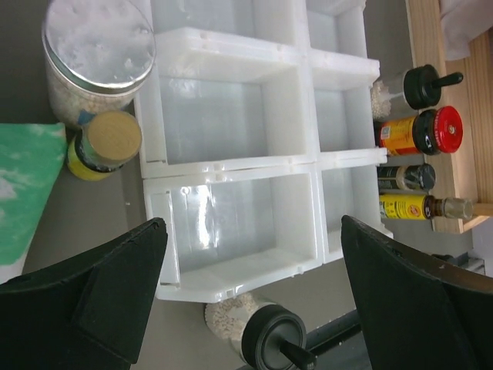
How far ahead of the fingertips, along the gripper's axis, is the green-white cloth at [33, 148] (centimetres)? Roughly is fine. 8 centimetres
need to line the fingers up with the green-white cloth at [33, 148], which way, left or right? Left
